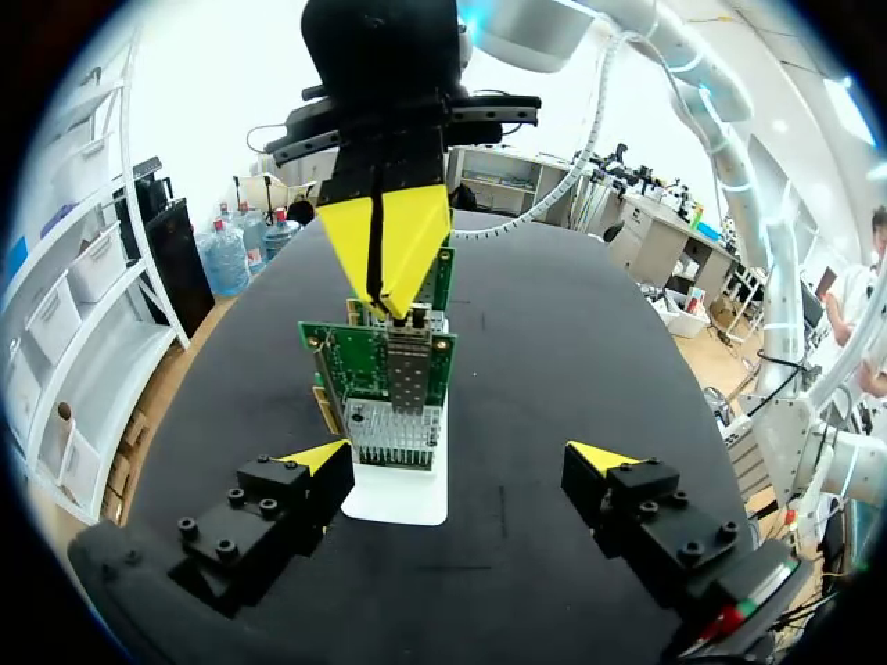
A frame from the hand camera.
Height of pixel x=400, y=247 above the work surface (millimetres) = 183
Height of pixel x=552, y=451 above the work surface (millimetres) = 0
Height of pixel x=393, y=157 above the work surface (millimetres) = 207
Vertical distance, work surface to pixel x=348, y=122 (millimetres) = 222
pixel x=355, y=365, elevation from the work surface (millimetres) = 128
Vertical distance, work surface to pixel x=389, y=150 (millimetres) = 209
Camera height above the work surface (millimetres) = 226
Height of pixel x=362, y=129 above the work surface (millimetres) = 218
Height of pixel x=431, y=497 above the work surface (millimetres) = 0
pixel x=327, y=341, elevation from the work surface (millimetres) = 142
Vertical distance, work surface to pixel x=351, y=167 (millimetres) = 202
